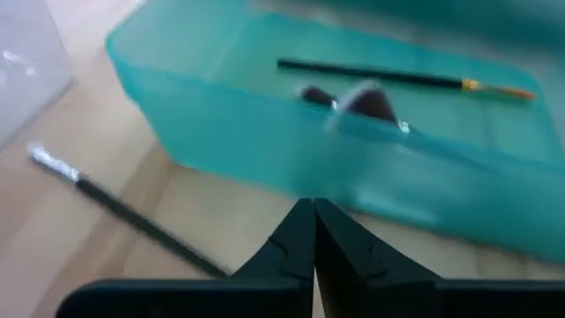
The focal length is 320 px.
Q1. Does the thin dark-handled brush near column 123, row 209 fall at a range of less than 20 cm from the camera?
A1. Yep.

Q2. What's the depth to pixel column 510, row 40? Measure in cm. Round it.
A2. Roughly 24 cm.

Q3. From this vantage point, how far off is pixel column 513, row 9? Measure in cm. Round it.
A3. Roughly 23 cm.

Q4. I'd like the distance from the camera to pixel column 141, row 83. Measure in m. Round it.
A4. Roughly 0.12 m.

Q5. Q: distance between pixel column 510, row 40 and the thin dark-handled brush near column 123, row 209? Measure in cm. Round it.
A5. Roughly 29 cm.

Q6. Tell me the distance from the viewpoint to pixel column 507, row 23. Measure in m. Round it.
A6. Roughly 0.24 m.

